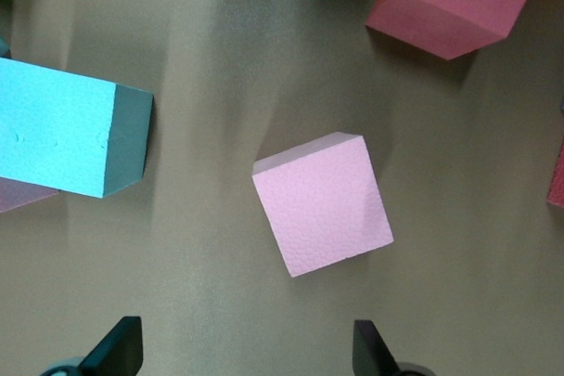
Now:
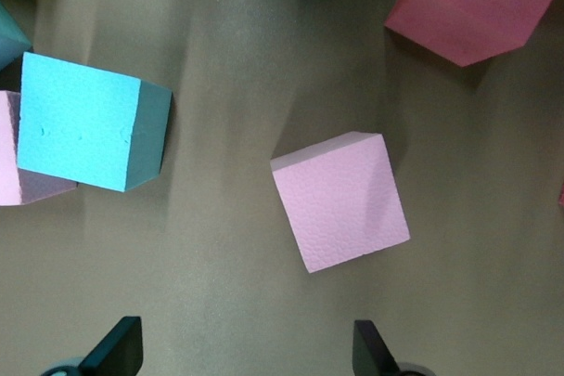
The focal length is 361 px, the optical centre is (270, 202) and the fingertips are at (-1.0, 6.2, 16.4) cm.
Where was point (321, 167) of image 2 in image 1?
[301, 170]
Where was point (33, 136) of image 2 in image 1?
[8, 142]
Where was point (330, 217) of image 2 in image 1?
[312, 220]
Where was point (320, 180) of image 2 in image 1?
[300, 183]
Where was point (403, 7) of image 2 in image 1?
[382, 6]
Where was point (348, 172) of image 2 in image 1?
[329, 174]
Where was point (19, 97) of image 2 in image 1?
out of view
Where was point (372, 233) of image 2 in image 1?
[355, 236]
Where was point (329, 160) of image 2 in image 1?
[310, 162]
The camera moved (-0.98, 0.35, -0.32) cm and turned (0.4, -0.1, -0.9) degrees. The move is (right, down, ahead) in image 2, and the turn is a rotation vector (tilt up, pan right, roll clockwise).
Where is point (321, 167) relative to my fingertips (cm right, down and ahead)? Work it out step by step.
In image 1: (301, 170)
Lens distortion: small
With the camera's turn undone = (301, 170) rotated by (-0.4, 0.1, 0.9) degrees = (302, 173)
Parallax in x = 302 - 321 = -19 px
Pixels from centre = 302 - 270 = 32 px
Depth = (focal length * move right - pixels from centre * move ahead) / parallax = (361 * (-0.98) - 32 * (-0.32)) / (-19) = (-353.78 - (-10.24)) / (-19) = -343.54 / (-19) = 18.1 cm
Right of the camera = (x - centre x) * depth / focal length = (321 - 270) * 18.1 / 361 = 2.6 cm
Down from the camera = (y - centre y) * depth / focal length = (167 - 202) * 18.1 / 361 = -1.8 cm
Offset = (right, down, depth) - fingertips = (2.6, -1.8, 18.1) - (-1.0, 6.2, 16.4) = (3.6, -8.0, 1.7) cm
Is that point where the fingertips would close? no
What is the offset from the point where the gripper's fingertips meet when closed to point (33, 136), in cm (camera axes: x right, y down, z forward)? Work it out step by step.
In image 1: (8, 142)
Lens distortion: small
With the camera's turn undone = (8, 142) rotated by (-0.4, 0.1, 0.9) degrees = (10, 141)
Parallax in x = 10 - 33 = -23 px
Pixels from centre = 10 - 270 = -260 px
Depth = (focal length * move right - pixels from centre * move ahead) / parallax = (361 * (-0.98) - (-260) * (-0.32)) / (-23) = (-353.78 - 83.2) / (-23) = -436.98 / (-23) = 19.0 cm
Right of the camera ≈ -12.6 cm
Down from the camera ≈ -3.6 cm
Offset = (right, down, depth) - fingertips = (-12.6, -3.6, 19.0) - (-1.0, 6.2, 16.4) = (-11.6, -9.8, 2.6) cm
Is that point where the fingertips would close? no
